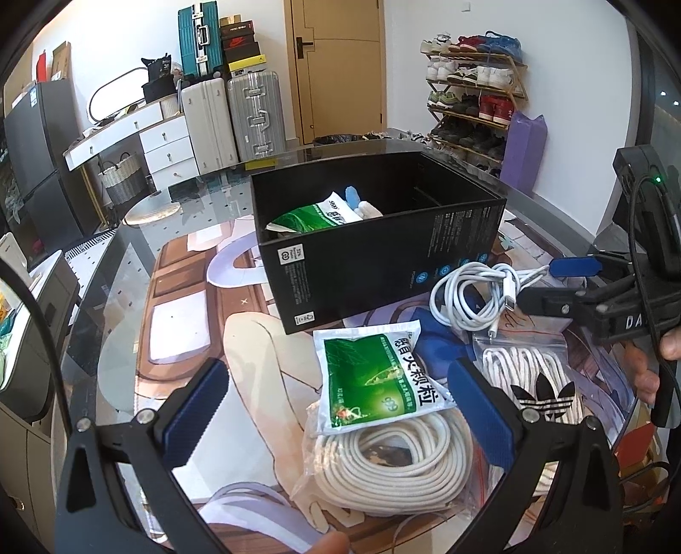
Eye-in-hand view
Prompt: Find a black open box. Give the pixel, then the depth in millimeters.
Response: 374,251, 151 mm

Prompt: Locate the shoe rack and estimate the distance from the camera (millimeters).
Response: 472,94, 1190 mm

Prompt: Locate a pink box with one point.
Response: no pink box visible

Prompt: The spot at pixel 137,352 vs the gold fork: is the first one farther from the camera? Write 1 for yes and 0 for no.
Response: no gold fork in this image

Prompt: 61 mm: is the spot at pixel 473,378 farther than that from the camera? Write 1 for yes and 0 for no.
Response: 1

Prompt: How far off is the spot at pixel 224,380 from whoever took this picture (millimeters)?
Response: 98

